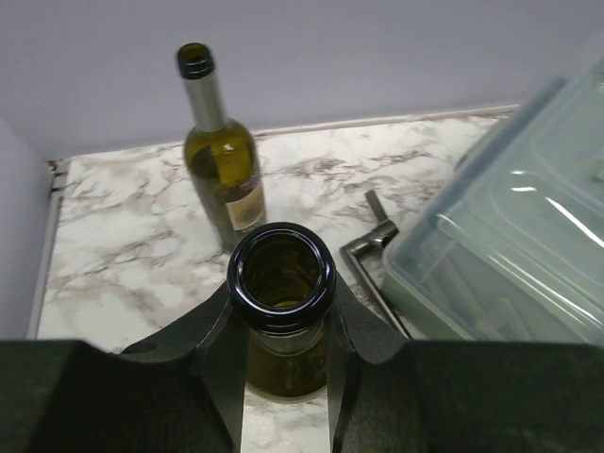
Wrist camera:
The dark green wine bottle @ (281, 276) and point (544, 50): which one is nearer to the camera? dark green wine bottle @ (281, 276)
distance camera point (512, 119)
Report lengths in m. Just the number. 0.372
Distance between the dark green wine bottle @ (281, 276) and point (33, 102) please
Report lengths in m. Just the number. 0.567
What's the length of the vector from point (252, 93) to point (267, 128)? Report lengths in m. Just the number. 0.073
Measure point (320, 139) to point (544, 50), straight line. Report lengths in m. Just the number. 0.383
Under 0.74 m from the camera, point (176, 186)? Yes
Tell me the distance from the viewpoint to point (252, 93). Report lengths in m. Just the number. 0.568
Point (267, 128): less than 0.3 m from camera? No
